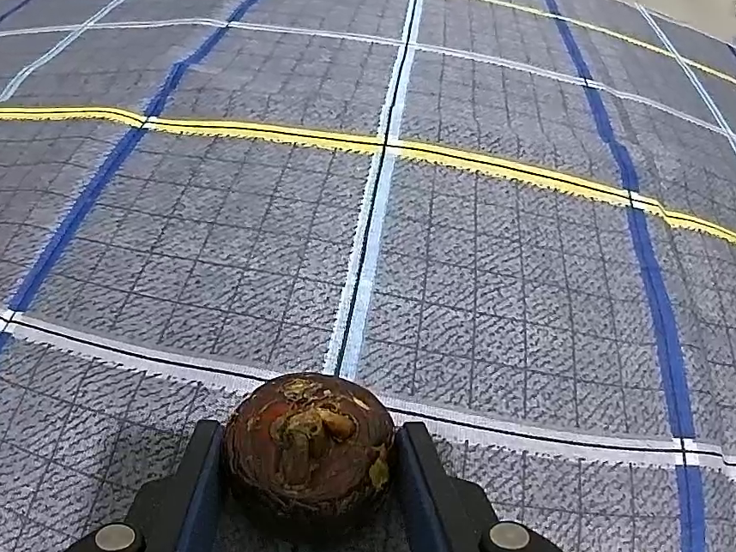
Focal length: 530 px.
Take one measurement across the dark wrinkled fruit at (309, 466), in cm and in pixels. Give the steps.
Actual size ≈ 3.7 cm
Edge pixels: (309, 374), (309, 542)
Size in pixels = 542 - 374 = 168 px
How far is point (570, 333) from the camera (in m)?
0.15
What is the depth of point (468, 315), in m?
0.15
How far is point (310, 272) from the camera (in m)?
0.16
